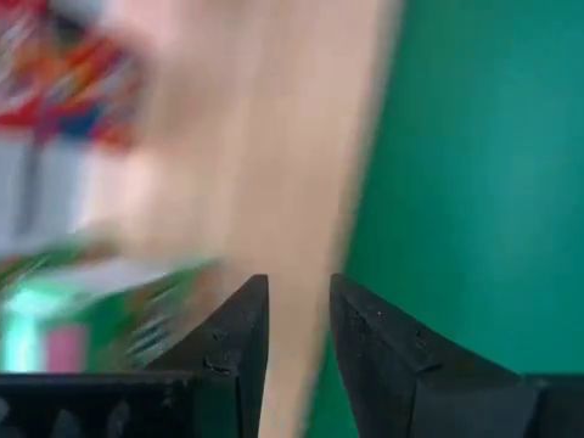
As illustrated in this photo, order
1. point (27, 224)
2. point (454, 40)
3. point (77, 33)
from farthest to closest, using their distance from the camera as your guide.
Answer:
point (27, 224) > point (454, 40) > point (77, 33)

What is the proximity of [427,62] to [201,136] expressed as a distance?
0.493 ft

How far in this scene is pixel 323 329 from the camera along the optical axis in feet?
0.79

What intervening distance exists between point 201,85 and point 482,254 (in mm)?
205

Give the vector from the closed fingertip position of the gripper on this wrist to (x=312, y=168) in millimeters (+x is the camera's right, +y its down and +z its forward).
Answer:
(9, -50, 124)

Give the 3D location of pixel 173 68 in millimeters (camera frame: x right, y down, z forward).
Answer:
(-78, -99, 255)

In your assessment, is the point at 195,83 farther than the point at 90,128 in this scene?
Yes

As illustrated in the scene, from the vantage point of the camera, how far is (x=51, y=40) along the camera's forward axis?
19.0cm

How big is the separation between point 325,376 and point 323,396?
0.01 metres

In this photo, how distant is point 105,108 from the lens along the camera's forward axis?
23.3 centimetres

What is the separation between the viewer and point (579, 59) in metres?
0.23

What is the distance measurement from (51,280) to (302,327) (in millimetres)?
140

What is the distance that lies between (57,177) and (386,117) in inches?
10.79

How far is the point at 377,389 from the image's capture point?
0.242 feet

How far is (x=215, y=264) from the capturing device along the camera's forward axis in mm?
251

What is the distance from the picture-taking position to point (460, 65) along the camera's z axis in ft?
0.82

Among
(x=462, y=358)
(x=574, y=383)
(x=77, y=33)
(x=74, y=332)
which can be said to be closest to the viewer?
(x=574, y=383)

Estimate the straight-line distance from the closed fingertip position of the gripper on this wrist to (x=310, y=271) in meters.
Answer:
0.13

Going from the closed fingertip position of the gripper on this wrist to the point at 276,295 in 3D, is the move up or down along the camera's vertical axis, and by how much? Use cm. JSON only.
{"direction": "down", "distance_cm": 2.7}

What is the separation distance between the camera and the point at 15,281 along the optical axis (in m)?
0.19

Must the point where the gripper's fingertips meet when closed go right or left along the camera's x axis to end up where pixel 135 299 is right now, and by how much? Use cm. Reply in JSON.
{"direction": "left", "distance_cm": 7.7}

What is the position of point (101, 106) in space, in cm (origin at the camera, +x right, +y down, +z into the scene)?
(-11.5, -6.8, 22.9)

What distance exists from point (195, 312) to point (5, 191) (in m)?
0.26

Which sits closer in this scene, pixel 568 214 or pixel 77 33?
pixel 77 33

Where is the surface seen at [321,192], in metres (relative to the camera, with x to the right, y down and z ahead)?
(0.017, -0.015, 0.232)

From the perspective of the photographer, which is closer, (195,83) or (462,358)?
(462,358)

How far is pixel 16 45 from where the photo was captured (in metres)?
0.17
